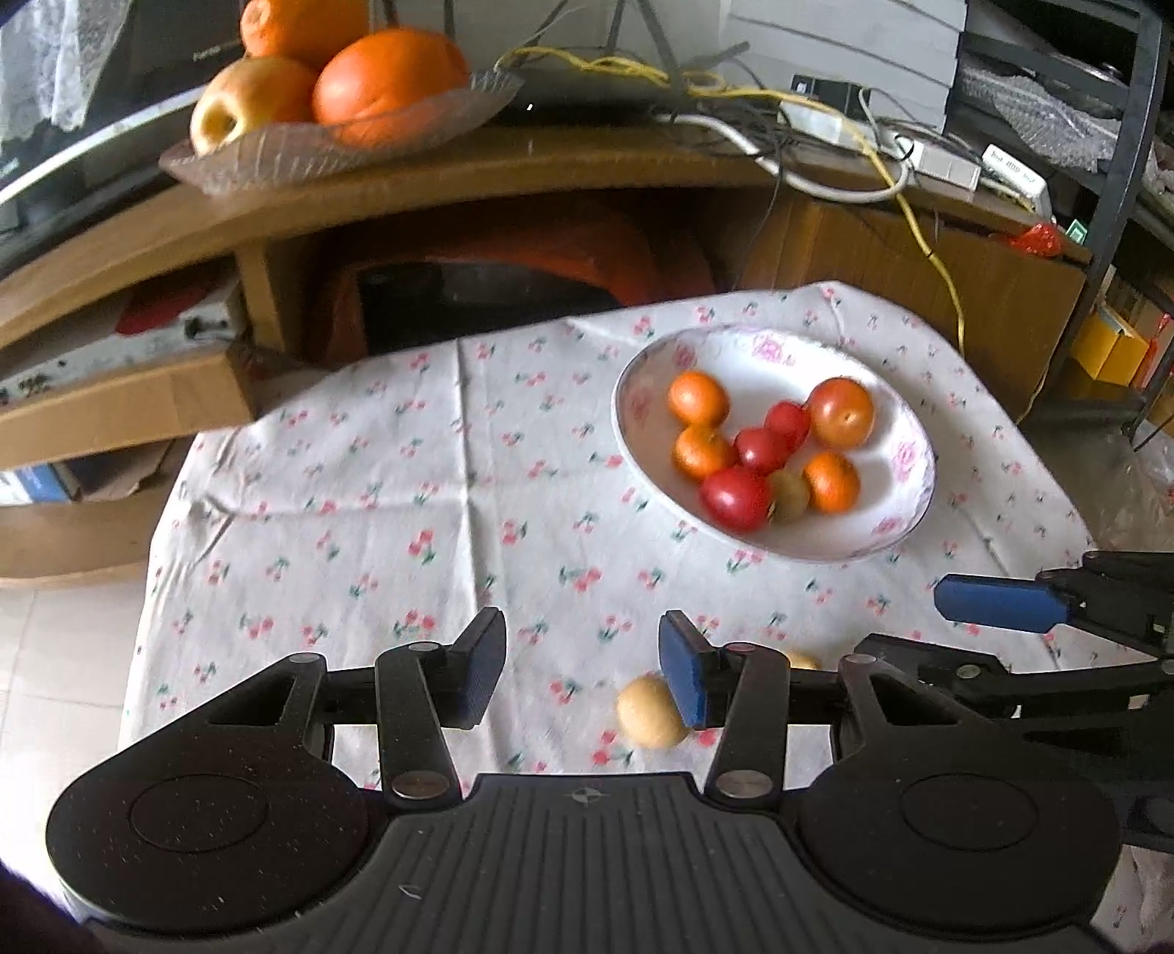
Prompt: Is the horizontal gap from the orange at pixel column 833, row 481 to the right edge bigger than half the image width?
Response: no

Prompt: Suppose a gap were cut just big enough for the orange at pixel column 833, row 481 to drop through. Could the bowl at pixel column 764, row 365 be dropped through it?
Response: no

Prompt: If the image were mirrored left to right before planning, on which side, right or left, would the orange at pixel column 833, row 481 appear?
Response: left

